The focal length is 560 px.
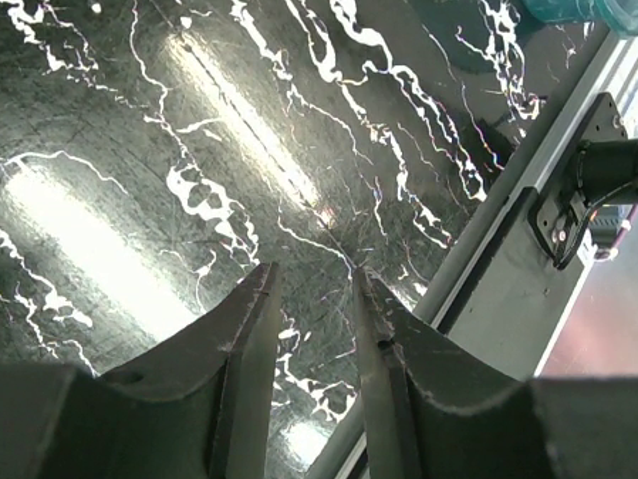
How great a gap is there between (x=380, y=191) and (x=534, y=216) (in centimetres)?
18.4

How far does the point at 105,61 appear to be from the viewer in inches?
11.04

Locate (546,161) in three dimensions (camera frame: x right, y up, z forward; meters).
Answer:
(0.217, 0.075, 0.522)

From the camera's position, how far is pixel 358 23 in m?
0.381

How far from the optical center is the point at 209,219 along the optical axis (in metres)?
0.319

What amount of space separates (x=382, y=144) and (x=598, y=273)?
33.3 centimetres

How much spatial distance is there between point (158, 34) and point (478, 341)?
341 mm

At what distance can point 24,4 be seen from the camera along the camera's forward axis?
0.843 ft

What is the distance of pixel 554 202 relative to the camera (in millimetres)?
515

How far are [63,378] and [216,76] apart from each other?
305 mm

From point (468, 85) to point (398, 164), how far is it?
0.108 metres

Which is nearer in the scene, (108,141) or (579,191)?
(108,141)

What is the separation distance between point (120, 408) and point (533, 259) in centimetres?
51.5

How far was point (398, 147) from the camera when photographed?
1.338 ft

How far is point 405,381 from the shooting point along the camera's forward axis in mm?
76

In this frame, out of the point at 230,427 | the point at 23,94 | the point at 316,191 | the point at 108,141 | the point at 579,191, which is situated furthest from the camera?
the point at 579,191

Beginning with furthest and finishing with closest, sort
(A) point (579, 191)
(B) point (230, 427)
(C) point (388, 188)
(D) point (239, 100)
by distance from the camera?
1. (A) point (579, 191)
2. (C) point (388, 188)
3. (D) point (239, 100)
4. (B) point (230, 427)

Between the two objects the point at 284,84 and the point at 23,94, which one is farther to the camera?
the point at 284,84

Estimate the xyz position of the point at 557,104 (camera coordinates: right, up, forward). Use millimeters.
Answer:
(237, 134, 538)

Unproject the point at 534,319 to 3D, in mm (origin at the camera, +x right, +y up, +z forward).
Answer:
(200, -73, 513)

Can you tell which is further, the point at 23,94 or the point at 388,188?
the point at 388,188

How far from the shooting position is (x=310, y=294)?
0.364 m

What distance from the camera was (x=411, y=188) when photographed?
41.8 centimetres
